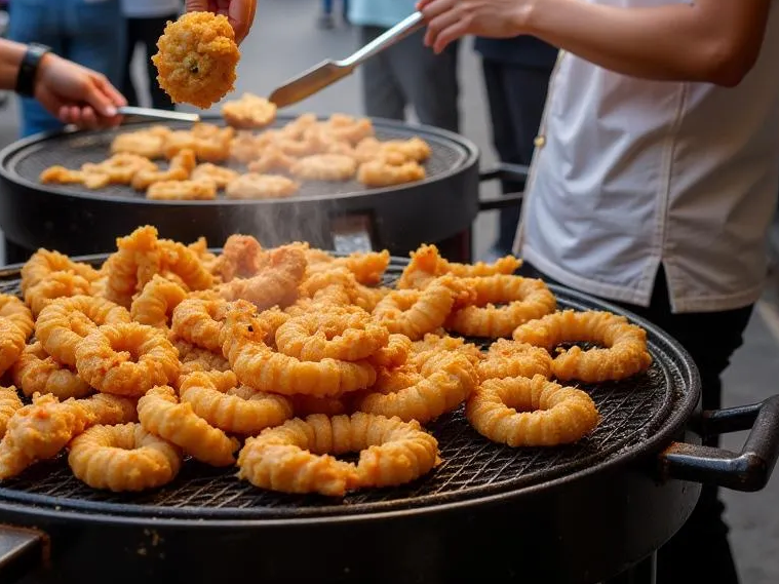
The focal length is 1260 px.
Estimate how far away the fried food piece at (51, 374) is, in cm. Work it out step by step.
Edge pixels: (25, 347), (88, 395)
Real size ~ 12.3 cm
Size in pixels = sqrt((88 - 25)**2 + (395 - 347)**2) = 79 px
Depth = focal length * real size / size in pixels = 1260 * 12.3 / 79 = 196.2 cm
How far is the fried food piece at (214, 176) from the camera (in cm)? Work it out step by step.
Edge pixels: (195, 167), (230, 182)
Real size ~ 10.8 cm
Size in pixels = sqrt((230 - 195)**2 + (182 - 167)**2) = 38 px
Depth = focal length * real size / size in pixels = 1260 * 10.8 / 38 = 358.1 cm
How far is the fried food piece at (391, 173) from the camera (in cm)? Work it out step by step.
Edge pixels: (357, 173), (425, 173)
Real size ~ 18.8 cm
Size in pixels = 425 - 357 = 68 px
Depth = focal length * real size / size in pixels = 1260 * 18.8 / 68 = 348.4 cm
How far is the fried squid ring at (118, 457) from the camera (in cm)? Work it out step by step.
Edge pixels: (68, 460), (181, 456)
Real size ~ 14.7 cm
Size in pixels = sqrt((181 - 68)**2 + (460 - 456)**2) = 113 px
Depth = focal length * real size / size in pixels = 1260 * 14.7 / 113 = 163.9 cm
